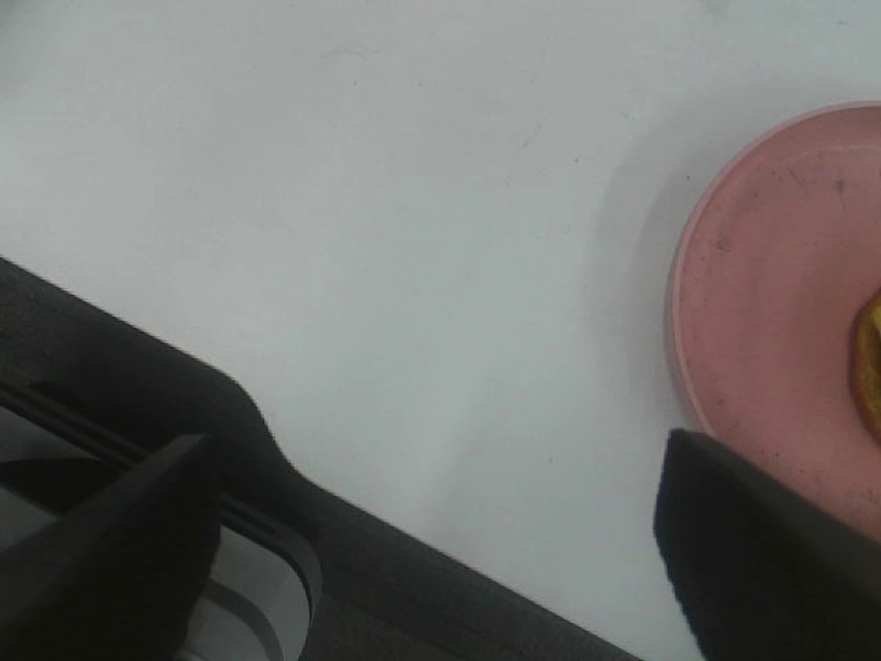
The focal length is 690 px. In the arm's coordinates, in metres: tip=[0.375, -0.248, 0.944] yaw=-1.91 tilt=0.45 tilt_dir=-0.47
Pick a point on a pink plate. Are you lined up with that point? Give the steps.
Pink plate: at (778, 260)
Where the gripper would land: (403, 409)
Error right in the picture ≈ 0.174 m
Error up in the picture ≈ 0.069 m
Picture right, in the arm's axes = (cos(yaw), sin(yaw)) = (cos(-1.91), sin(-1.91)) = (-0.333, -0.943)
Picture up, in the arm's axes = (-sin(yaw), cos(yaw)) = (0.943, -0.333)
Move = error right × picture right + error up × picture up = 0.174 × (-0.333, -0.943) + 0.069 × (0.943, -0.333) = (0.007, -0.187) m
Target = tip + move = (0.375, -0.248) + (0.007, -0.187) = (0.382, -0.435) m
Length of the move = √(0.007² + (-0.187)²) = 0.187 m
Lined up (within 0.02 m)? 0.187 ≥ 0.02, so no
